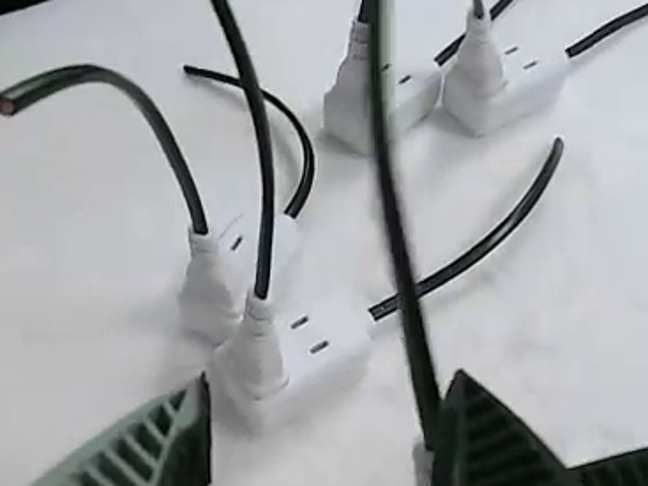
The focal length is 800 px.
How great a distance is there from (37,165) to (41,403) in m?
0.094

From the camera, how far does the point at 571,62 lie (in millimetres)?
327

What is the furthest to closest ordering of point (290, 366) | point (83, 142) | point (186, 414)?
point (83, 142) > point (290, 366) > point (186, 414)

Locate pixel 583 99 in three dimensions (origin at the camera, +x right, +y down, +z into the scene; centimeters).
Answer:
(9.7, -5.4, 31.7)

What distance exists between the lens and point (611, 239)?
11.14 inches

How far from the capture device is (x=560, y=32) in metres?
0.334

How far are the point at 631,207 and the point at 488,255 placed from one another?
5.3 cm

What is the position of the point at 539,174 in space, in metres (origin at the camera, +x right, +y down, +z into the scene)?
(0.075, -0.024, 0.293)

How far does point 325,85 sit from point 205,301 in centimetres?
10.8

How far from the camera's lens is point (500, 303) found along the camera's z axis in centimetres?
26.9

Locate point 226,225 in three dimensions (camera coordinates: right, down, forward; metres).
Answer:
(-0.034, -0.006, 0.276)

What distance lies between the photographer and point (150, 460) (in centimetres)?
10.7

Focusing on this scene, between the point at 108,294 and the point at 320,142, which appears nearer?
the point at 108,294

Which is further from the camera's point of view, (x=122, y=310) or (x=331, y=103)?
(x=331, y=103)

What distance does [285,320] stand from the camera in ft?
0.855

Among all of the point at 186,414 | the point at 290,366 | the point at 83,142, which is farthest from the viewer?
the point at 83,142

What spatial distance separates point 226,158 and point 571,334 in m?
0.132

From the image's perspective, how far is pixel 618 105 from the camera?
0.316 m

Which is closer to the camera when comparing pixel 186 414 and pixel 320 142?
pixel 186 414

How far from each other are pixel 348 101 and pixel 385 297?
77 millimetres

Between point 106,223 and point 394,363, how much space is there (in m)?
0.111

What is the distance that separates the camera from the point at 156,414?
0.389ft

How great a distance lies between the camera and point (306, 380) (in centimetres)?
24.8
